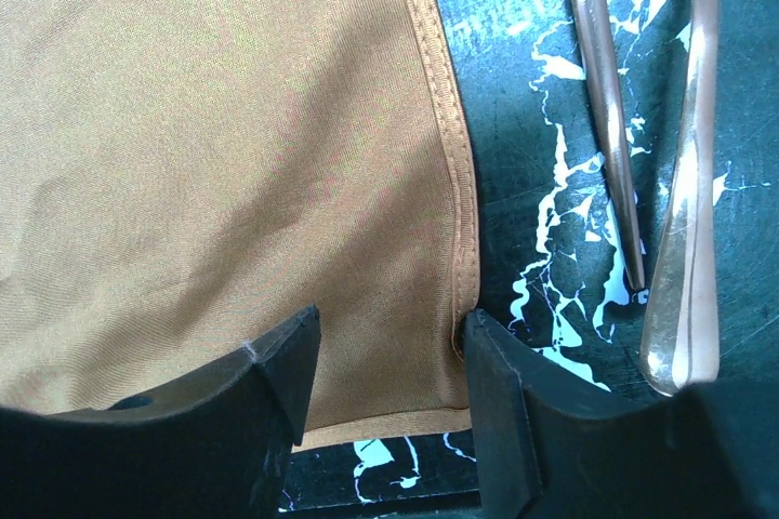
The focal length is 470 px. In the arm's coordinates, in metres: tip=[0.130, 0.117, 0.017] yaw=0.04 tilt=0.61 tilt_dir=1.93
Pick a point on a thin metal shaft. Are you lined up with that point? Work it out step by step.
Thin metal shaft: at (607, 64)
Spot straight below the gripper: (393, 309)
Gap right in the picture ≈ 0.058 m
Gap up in the picture ≈ 0.075 m
Picture right, in the arm's axes = (cos(yaw), sin(yaw)) = (cos(0.04), sin(0.04)) = (0.999, 0.040)
Picture up, in the arm's axes = (-sin(yaw), cos(yaw)) = (-0.040, 0.999)
Move = gap right × picture right + gap up × picture up = 0.058 × (0.999, 0.040) + 0.075 × (-0.040, 0.999) = (0.055, 0.077) m
Target = tip + move = (0.130, 0.117) + (0.055, 0.077) = (0.185, 0.194) m
Length of the move = √(0.055² + 0.077²) = 0.095 m
Lined up (within 0.02 m)? 0.095 ≥ 0.02, so no
